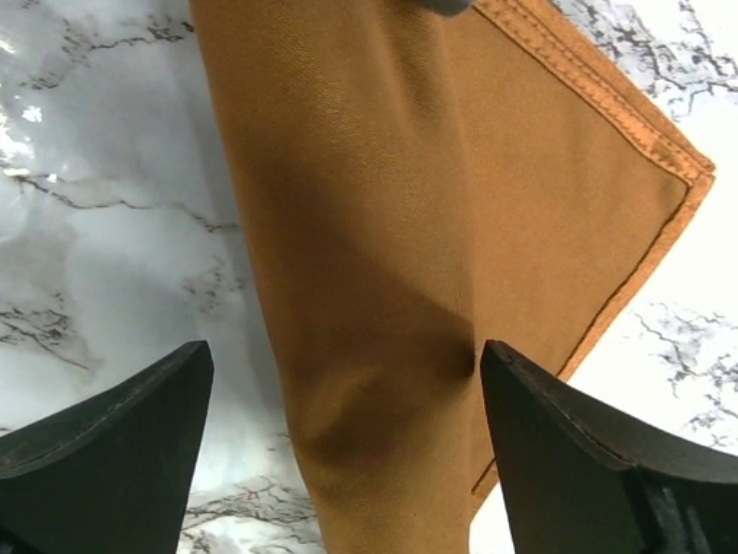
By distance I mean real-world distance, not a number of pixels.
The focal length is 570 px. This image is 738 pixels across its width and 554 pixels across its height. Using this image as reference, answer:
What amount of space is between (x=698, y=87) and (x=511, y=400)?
0.121 m

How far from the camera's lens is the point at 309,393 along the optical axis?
0.144 meters

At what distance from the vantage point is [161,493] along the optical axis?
114 millimetres

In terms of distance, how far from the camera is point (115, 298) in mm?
146

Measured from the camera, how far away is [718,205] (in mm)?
195

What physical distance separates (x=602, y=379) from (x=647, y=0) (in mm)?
129

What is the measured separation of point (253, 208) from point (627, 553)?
9.6cm

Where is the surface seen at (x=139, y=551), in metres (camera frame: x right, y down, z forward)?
(-0.042, 0.050, 0.102)

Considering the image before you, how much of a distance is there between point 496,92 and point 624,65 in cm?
4.1

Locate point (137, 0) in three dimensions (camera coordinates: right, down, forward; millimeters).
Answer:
(-50, -59, 121)

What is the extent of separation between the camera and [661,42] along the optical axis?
6.41 inches

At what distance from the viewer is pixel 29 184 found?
0.130 m

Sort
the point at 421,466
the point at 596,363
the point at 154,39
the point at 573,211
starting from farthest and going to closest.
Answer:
the point at 596,363
the point at 573,211
the point at 421,466
the point at 154,39

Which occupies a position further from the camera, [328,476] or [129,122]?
[328,476]

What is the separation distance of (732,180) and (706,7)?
0.060 m

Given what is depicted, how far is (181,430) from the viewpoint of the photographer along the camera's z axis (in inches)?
4.94

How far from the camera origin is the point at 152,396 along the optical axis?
4.32 inches

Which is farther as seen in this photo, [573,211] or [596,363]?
[596,363]

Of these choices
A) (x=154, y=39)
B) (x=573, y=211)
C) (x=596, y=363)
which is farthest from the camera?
(x=596, y=363)

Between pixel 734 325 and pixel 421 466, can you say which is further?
pixel 734 325

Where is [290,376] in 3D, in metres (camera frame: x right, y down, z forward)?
(-0.020, 0.025, 0.144)

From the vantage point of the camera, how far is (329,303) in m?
0.135

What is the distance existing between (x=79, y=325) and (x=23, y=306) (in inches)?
0.53
